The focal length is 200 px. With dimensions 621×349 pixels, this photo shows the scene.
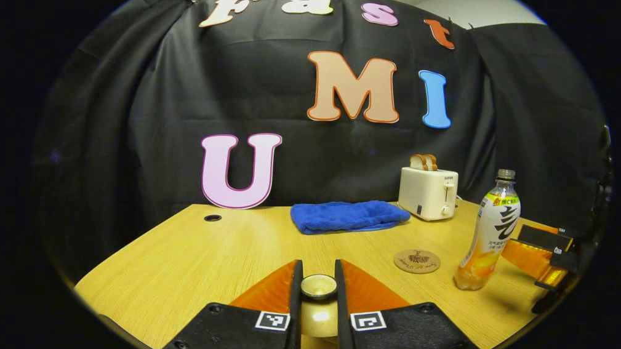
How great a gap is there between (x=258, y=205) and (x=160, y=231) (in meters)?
0.405

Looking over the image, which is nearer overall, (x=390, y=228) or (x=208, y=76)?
(x=390, y=228)

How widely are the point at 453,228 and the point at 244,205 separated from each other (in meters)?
0.711

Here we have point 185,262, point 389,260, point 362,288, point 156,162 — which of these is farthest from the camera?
point 156,162

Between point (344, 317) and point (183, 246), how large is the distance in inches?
16.38

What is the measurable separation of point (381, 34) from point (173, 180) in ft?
3.836

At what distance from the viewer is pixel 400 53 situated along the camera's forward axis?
67.0 centimetres

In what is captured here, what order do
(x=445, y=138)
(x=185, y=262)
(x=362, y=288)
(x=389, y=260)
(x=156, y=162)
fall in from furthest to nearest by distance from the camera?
(x=445, y=138)
(x=156, y=162)
(x=389, y=260)
(x=185, y=262)
(x=362, y=288)

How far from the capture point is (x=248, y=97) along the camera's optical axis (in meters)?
0.700

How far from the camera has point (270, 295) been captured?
0.314 feet

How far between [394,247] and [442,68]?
3.266 ft

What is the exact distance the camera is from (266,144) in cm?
73.6

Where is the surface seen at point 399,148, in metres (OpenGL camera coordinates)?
(0.374, 0.125, -0.761)

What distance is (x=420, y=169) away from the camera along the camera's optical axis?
627 millimetres

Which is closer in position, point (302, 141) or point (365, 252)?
point (365, 252)

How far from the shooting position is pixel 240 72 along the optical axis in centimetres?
66.9

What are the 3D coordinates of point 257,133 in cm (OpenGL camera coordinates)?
(-20.8, 18.0, -73.6)

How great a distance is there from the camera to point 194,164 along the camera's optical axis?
712mm

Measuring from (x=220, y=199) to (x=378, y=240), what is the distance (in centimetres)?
58.5

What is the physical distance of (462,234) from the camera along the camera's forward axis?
39.6 centimetres

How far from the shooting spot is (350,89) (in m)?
0.676

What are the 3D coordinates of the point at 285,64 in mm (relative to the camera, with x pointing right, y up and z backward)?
(-102, 492, -659)

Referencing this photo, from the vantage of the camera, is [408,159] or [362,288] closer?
[362,288]
